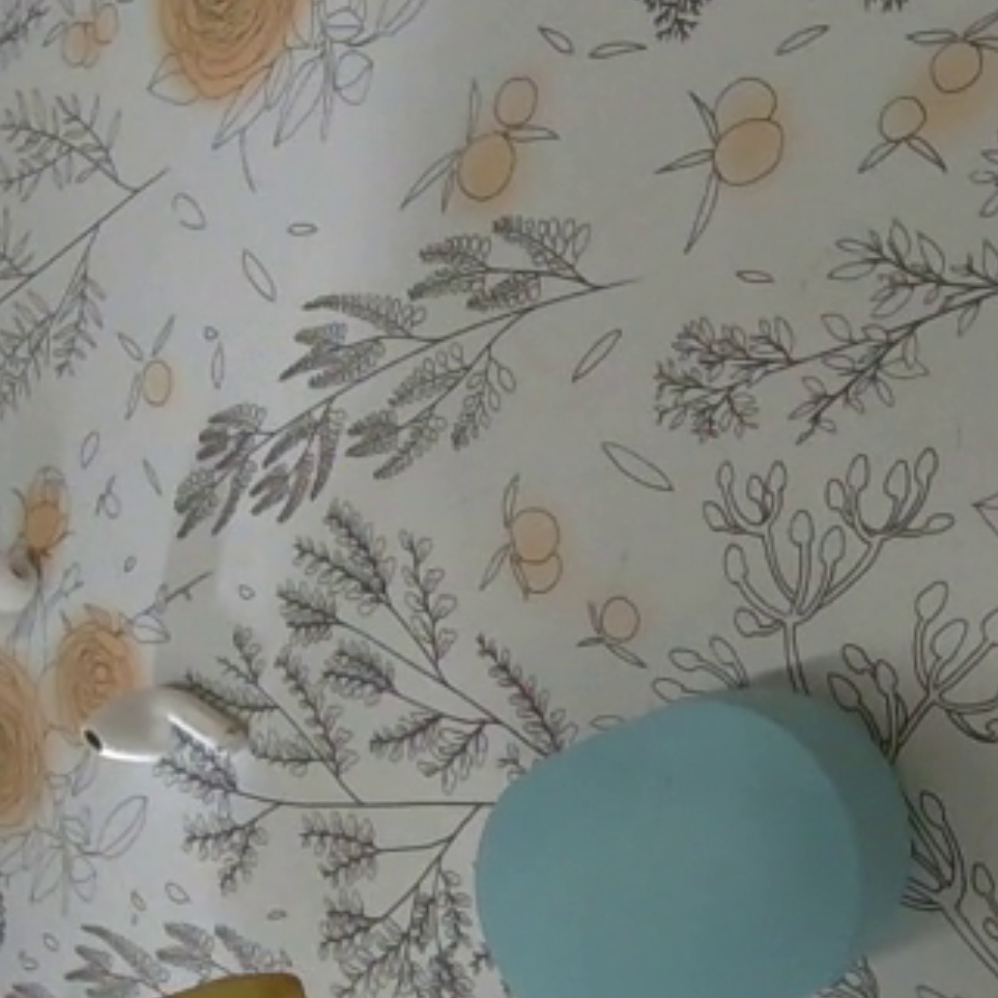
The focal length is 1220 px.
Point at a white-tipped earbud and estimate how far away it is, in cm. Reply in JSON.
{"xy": [138, 725], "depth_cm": 23.0}
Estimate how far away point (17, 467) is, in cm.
26.8
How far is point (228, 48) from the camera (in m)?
0.228
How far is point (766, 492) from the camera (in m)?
0.170
